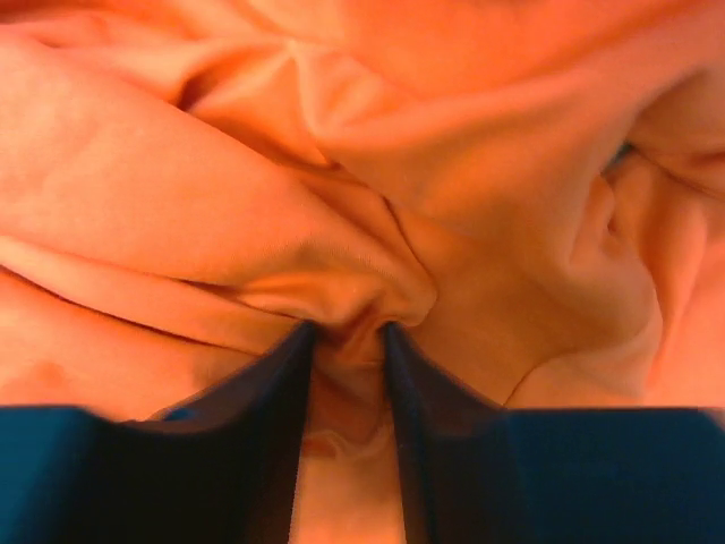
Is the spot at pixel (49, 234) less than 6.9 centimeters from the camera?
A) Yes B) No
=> B)
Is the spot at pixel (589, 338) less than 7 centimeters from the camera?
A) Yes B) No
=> B)
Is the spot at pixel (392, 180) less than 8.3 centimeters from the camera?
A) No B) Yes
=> A)
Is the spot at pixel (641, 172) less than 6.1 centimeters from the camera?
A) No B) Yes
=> A)
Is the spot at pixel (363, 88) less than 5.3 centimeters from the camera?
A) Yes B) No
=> B)
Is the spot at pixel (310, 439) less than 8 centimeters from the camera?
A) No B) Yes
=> A)
